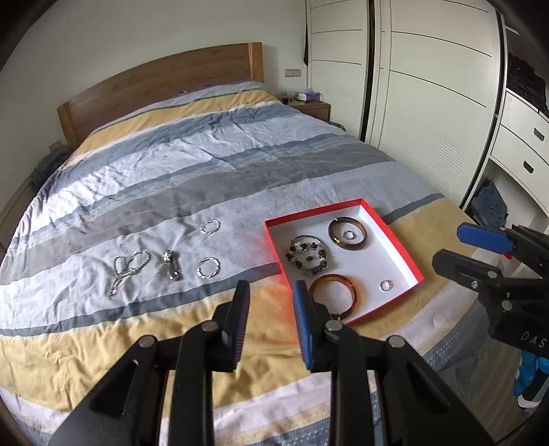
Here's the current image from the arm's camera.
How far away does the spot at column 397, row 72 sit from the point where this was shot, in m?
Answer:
around 0.855 m
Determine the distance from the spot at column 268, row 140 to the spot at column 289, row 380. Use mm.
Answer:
around 717 mm
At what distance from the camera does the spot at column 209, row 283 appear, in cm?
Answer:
around 32.0 cm
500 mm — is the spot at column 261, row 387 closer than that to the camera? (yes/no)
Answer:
yes
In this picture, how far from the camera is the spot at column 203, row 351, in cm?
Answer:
around 6.5 cm
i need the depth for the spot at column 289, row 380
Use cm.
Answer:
around 21.3 cm
